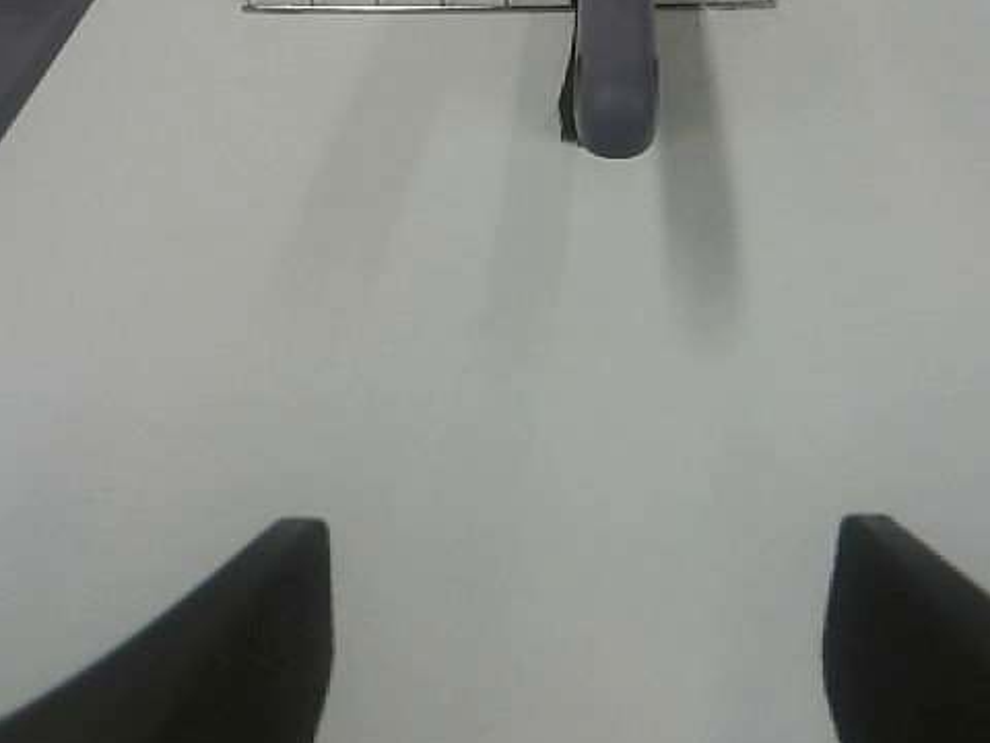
Would moving the gripper 0.65 metres in its pointing direction leave it still before the brush handle at pixel (615, 25)? Answer: nope
Based on the wrist camera, what up or down move of the end effector aligns it with the brush handle at pixel (615, 25)? I need it in metres. Roughly is fine. Answer: up: 0.04 metres
State whether the brush handle at pixel (615, 25) appears left or right of the gripper. Answer: right
